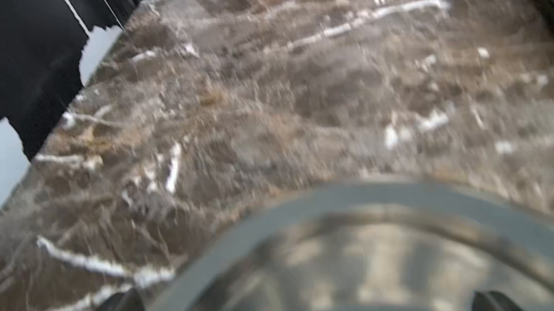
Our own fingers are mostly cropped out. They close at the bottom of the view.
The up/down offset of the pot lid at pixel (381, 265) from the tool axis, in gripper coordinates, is 1.8 inches down.
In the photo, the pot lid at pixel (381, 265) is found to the right of the gripper.
